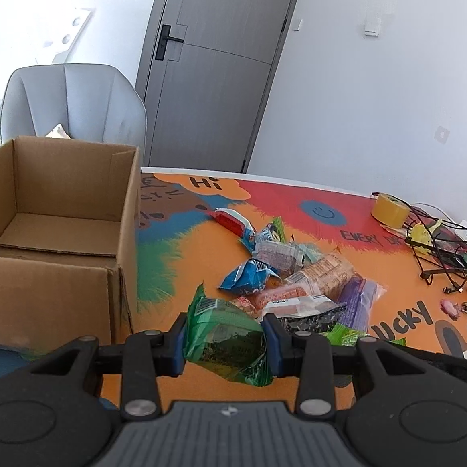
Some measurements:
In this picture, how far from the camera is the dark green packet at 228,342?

~12.7cm

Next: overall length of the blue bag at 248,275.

~4.8cm

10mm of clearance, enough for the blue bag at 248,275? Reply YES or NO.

NO

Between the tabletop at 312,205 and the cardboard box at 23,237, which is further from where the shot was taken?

the tabletop

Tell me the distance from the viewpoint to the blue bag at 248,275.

~28.0cm

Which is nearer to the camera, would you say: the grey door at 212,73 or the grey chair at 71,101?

the grey chair

